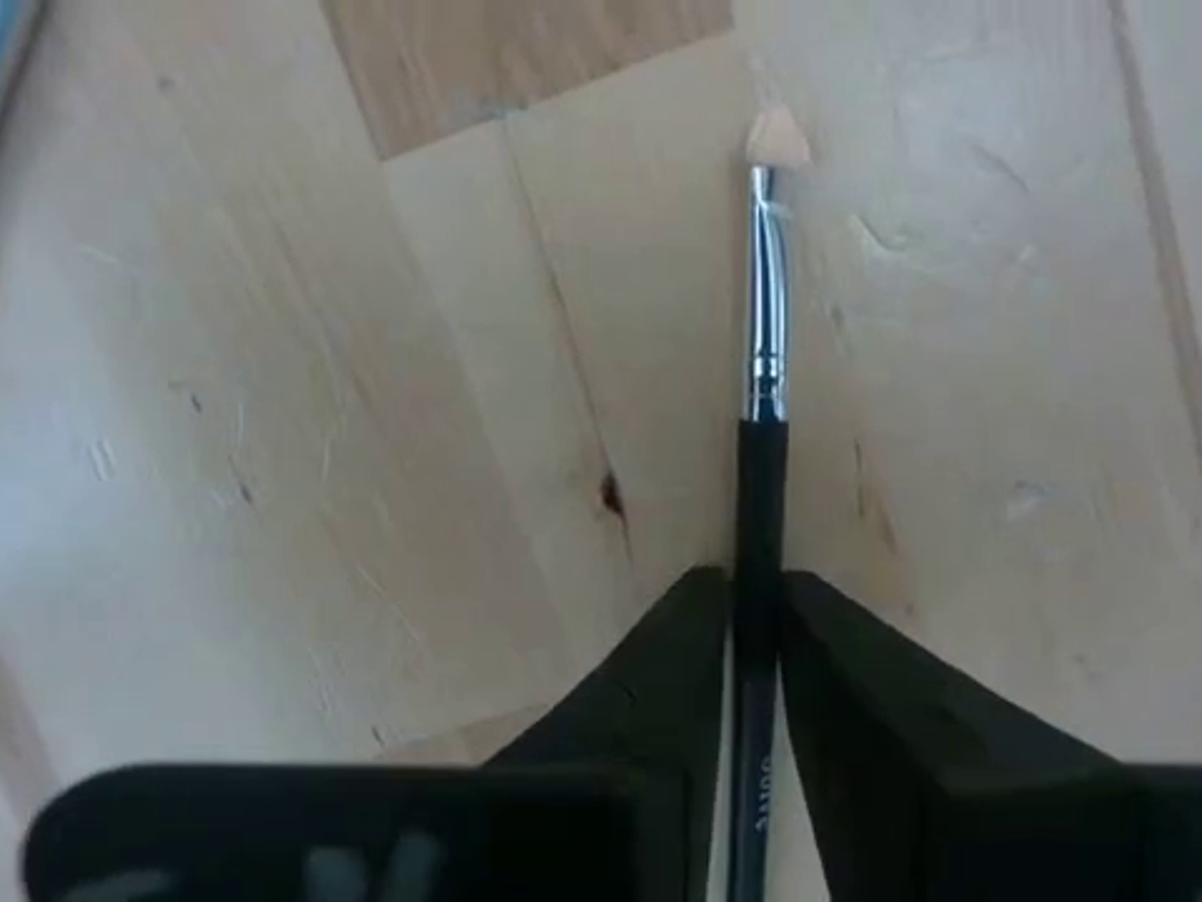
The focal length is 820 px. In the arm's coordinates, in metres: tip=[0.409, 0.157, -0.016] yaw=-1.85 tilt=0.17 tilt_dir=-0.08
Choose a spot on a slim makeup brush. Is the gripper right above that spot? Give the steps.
Slim makeup brush: at (777, 146)
Going straight down, the gripper lands at: (750, 596)
Error right in the image ≈ 0.002 m
Error up in the image ≈ 0.057 m
Image right, in the arm's axes = (cos(yaw), sin(yaw)) = (cos(-1.85), sin(-1.85)) = (-0.276, -0.961)
Image up, in the arm's axes = (-sin(yaw), cos(yaw)) = (0.961, -0.276)
Move = error right × image right + error up × image up = 0.002 × (-0.276, -0.961) + 0.057 × (0.961, -0.276) = (0.054, -0.018) m
Goal = tip + move = (0.409, 0.157) + (0.054, -0.018) = (0.463, 0.139) m
Distance to move = √(0.054² + (-0.018)²) = 0.057 m
Lined up (within 0.02 m)? 0.057 ≥ 0.02, so no
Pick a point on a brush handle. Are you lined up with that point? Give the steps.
Brush handle: at (765, 437)
Going straight down, the gripper lands at: (750, 596)
Error right in the image ≈ 0.002 m
Error up in the image ≈ 0.023 m
Image right, in the arm's axes = (cos(yaw), sin(yaw)) = (cos(-1.85), sin(-1.85)) = (-0.276, -0.961)
Image up, in the arm's axes = (-sin(yaw), cos(yaw)) = (0.961, -0.276)
Move = error right × image right + error up × image up = 0.002 × (-0.276, -0.961) + 0.023 × (0.961, -0.276) = (0.022, -0.008) m
Goal = tip + move = (0.409, 0.157) + (0.022, -0.008) = (0.431, 0.149) m
Distance to move = √(0.022² + (-0.008)²) = 0.023 m
Lined up (within 0.02 m)? 0.023 ≥ 0.02, so no
